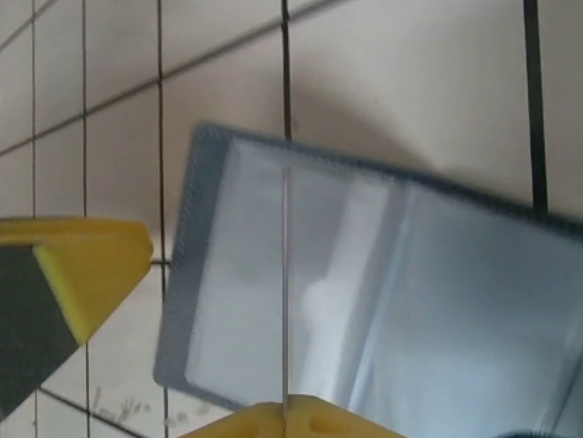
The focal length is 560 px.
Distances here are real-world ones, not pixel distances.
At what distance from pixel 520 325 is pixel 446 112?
2.68 inches

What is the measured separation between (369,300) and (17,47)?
43.5cm

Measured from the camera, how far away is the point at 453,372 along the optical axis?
0.170m

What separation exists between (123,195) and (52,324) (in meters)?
0.168

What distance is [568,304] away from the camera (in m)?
0.148

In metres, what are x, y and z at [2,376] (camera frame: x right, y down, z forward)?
(-0.091, 0.050, 0.171)

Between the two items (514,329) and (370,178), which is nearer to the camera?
(514,329)

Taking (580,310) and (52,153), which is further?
(52,153)

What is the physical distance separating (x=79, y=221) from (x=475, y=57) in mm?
162

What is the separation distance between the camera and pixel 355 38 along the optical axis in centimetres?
20.4

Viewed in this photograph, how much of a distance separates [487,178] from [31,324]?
147mm

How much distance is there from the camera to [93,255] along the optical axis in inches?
7.27

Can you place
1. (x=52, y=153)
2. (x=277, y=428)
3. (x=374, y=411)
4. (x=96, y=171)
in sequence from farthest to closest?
1. (x=52, y=153)
2. (x=96, y=171)
3. (x=374, y=411)
4. (x=277, y=428)

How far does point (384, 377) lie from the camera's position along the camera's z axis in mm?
188

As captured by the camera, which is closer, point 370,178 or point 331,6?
point 370,178

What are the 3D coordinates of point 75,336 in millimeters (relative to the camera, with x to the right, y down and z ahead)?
(-69, 38, 176)

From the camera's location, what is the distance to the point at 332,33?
0.212 meters

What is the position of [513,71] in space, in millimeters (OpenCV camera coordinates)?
(64, -42, 162)

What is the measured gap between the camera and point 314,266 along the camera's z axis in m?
0.203

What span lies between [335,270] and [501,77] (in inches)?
3.24

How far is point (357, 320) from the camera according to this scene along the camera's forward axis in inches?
7.64

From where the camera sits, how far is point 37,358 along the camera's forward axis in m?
0.173

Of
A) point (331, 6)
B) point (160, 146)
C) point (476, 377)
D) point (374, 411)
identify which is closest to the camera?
point (476, 377)
